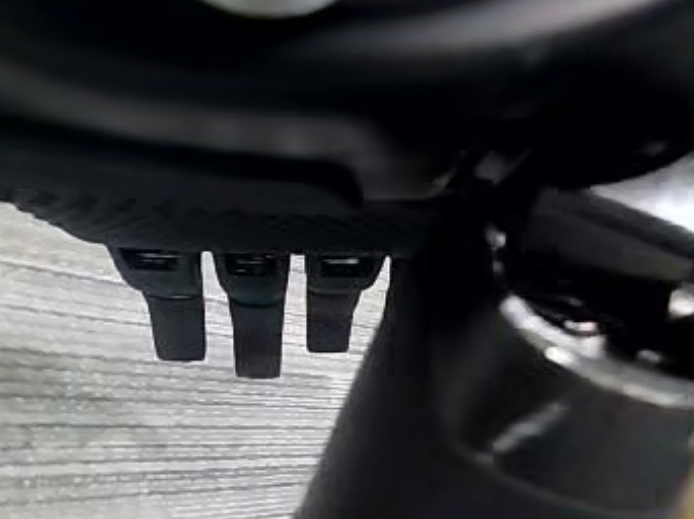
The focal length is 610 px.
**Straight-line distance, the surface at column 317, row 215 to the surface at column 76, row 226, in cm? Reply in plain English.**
About 3.1 centimetres.

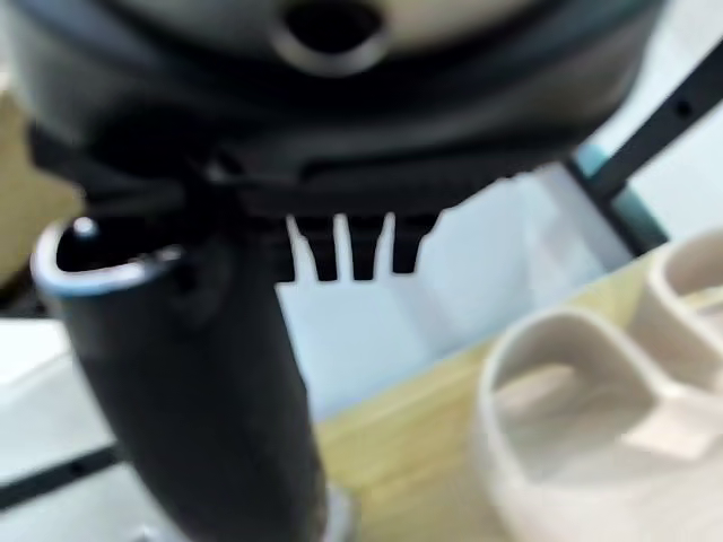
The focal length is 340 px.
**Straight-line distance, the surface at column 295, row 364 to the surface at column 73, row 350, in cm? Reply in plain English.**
About 4.3 centimetres.

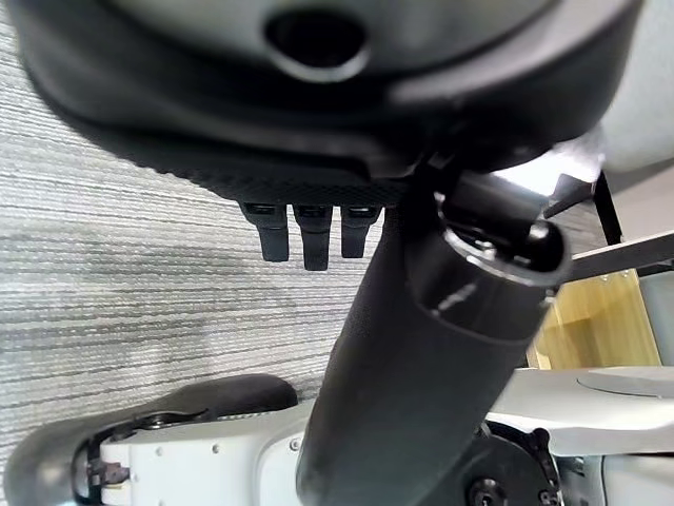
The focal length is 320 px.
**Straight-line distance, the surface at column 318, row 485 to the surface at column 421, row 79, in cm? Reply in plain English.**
About 10.5 centimetres.

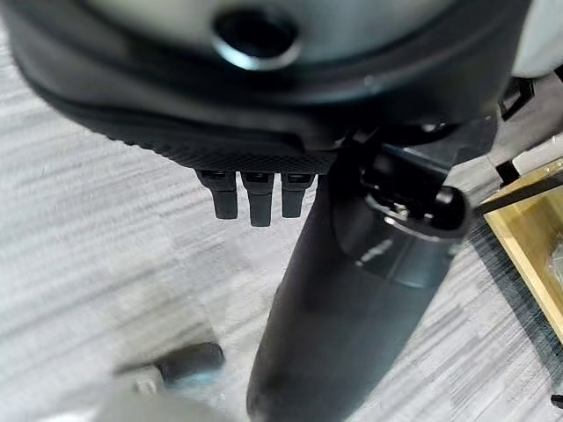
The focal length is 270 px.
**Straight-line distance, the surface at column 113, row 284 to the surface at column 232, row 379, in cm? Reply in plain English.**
About 29.0 centimetres.

